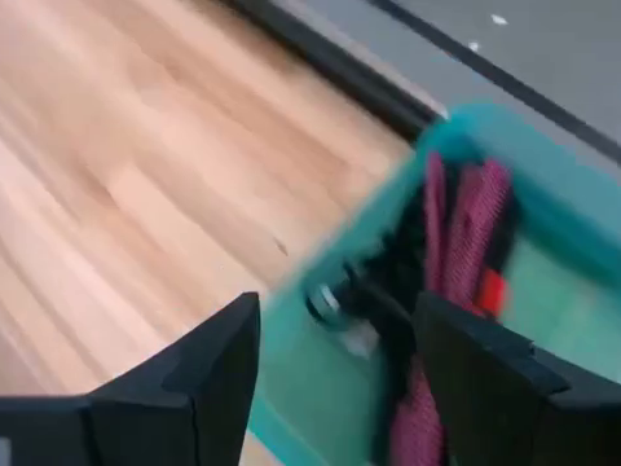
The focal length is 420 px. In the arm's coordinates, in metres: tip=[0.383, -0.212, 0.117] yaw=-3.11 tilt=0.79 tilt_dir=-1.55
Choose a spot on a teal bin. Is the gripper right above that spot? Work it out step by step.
Teal bin: at (607, 258)
Going straight down, the gripper lands at: (322, 370)
Gap right in the picture ≈ 0.156 m
Gap up in the picture ≈ 0.056 m
Picture right, in the arm's axes = (cos(yaw), sin(yaw)) = (cos(-3.11), sin(-3.11)) = (-1.000, -0.032)
Picture up, in the arm's axes = (-sin(yaw), cos(yaw)) = (0.032, -1.000)
Move = gap right × picture right + gap up × picture up = 0.156 × (-1.000, -0.032) + 0.056 × (0.032, -1.000) = (-0.154, -0.061) m
Goal = tip + move = (0.383, -0.212) + (-0.154, -0.061) = (0.229, -0.273) m
Distance to move = √((-0.154)² + (-0.061)²) = 0.166 m
Lined up (within 0.02 m)? 0.166 ≥ 0.02, so no
